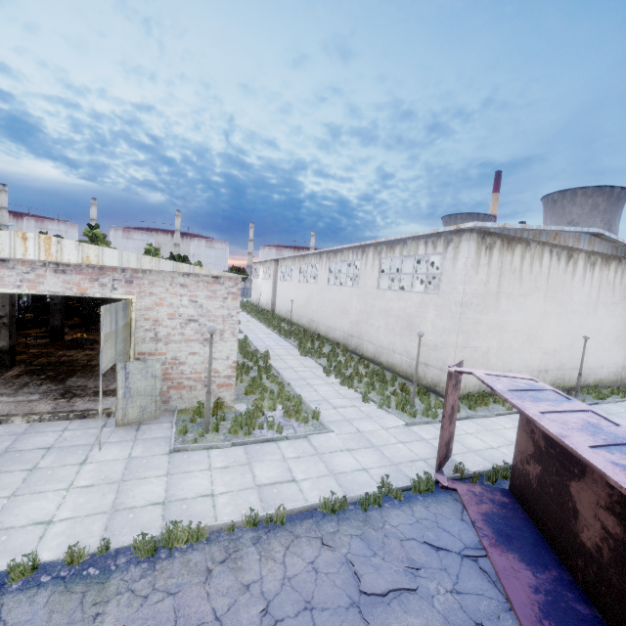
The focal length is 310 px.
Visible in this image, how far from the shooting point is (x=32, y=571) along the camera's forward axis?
16.5 ft

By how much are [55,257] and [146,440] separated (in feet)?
20.1

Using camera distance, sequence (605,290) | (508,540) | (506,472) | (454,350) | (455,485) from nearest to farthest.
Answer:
(508,540)
(455,485)
(506,472)
(454,350)
(605,290)

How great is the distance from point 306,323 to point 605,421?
91.7 ft

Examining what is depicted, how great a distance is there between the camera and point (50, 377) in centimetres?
1335

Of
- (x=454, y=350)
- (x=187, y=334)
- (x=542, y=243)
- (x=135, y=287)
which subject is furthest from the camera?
(x=542, y=243)

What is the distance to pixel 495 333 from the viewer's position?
601 inches

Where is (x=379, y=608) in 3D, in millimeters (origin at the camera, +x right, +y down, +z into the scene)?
(1028, 4608, 4875)

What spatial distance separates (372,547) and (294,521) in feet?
5.28

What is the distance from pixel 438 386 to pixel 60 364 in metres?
18.4

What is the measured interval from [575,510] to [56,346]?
23.4 metres

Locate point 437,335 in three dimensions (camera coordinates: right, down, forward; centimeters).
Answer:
(617, 109, 1549)

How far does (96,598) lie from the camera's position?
4727 millimetres

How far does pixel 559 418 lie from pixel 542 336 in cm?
1403

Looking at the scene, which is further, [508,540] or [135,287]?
[135,287]

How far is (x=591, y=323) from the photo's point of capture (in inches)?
709

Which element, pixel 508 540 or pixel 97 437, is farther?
pixel 97 437

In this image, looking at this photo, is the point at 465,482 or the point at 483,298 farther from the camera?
the point at 483,298

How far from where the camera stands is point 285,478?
25.9ft

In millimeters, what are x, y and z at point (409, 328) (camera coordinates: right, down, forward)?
(5382, 847, 17484)

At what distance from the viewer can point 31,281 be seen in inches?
373

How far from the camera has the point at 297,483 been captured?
780 centimetres

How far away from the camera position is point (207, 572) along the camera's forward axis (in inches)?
207
